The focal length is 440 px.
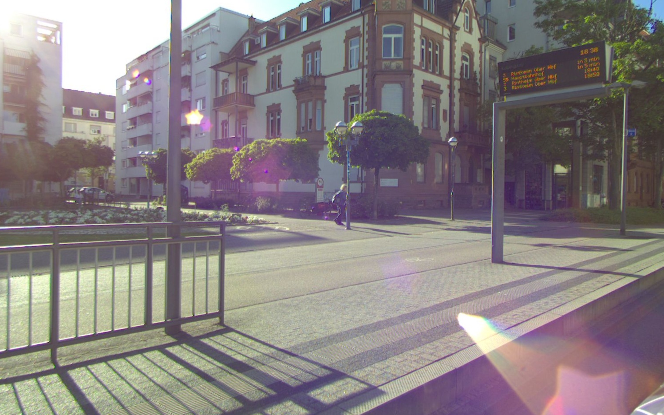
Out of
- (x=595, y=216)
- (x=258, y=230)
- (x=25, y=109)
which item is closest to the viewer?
(x=258, y=230)

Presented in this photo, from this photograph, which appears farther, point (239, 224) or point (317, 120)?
point (317, 120)

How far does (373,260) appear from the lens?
8.27 metres

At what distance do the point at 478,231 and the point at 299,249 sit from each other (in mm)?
7275

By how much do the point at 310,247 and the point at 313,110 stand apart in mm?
23886

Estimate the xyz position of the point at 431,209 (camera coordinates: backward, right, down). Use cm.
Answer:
(-2926, 641, 9)

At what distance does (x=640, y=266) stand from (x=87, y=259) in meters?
9.98

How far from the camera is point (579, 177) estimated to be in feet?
118

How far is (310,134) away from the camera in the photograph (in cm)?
3385

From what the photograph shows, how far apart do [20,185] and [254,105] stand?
2708 centimetres

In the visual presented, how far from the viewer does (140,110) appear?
189 feet

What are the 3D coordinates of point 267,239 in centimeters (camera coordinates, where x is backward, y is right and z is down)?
(-1257, -185, 88)

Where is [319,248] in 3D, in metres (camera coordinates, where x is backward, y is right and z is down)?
(-10.70, -0.31, 0.95)

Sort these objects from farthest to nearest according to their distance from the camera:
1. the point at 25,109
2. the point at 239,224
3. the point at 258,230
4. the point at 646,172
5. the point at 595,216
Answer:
the point at 646,172
the point at 25,109
the point at 595,216
the point at 239,224
the point at 258,230

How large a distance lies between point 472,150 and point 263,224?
23808mm

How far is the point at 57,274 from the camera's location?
289 inches

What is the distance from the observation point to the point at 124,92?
6374cm

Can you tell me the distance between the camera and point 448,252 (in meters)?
9.55

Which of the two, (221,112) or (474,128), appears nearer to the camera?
(474,128)

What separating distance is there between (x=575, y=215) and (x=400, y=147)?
935 centimetres

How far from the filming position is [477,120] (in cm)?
3599

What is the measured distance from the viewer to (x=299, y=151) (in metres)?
26.5
